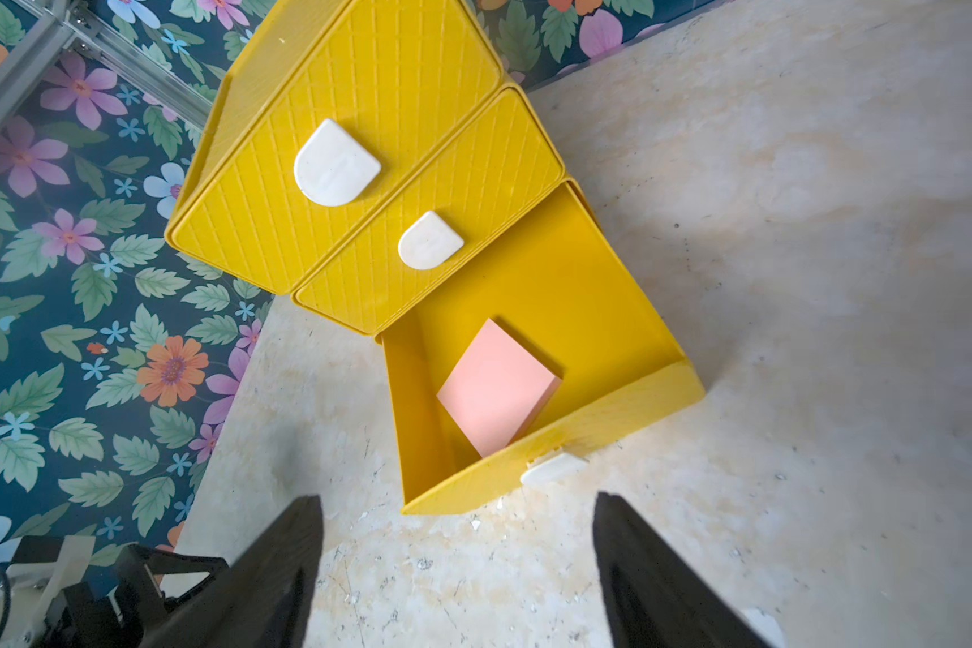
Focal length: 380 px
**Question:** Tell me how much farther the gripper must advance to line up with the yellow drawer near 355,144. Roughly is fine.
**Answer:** Around 13 cm

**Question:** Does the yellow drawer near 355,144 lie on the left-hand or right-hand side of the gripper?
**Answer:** Left

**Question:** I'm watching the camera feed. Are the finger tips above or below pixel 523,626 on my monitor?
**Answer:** Above

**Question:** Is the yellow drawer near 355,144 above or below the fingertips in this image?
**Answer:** Above

